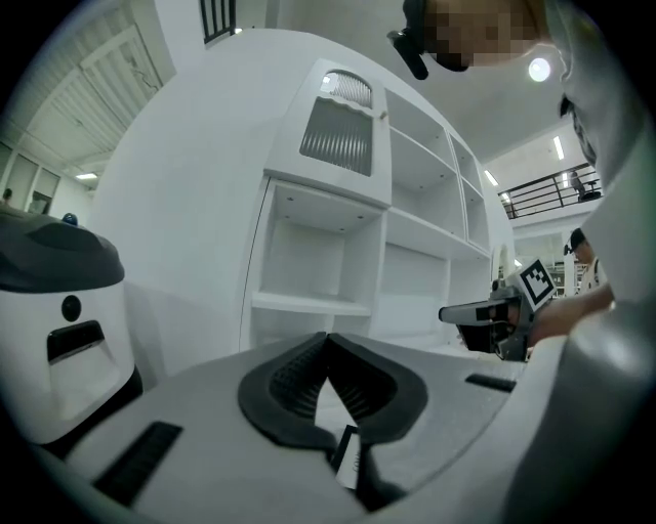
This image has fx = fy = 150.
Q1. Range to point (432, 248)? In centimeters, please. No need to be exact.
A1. It's about 62 cm away.

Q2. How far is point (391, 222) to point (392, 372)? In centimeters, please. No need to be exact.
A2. Around 45 cm, point to point.

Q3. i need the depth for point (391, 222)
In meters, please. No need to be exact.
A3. About 0.44 m from the camera.

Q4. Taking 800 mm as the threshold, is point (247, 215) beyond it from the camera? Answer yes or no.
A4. No.

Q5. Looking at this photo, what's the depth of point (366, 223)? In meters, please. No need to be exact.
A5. It's roughly 0.43 m from the lens.

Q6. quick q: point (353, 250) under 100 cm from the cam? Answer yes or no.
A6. Yes.

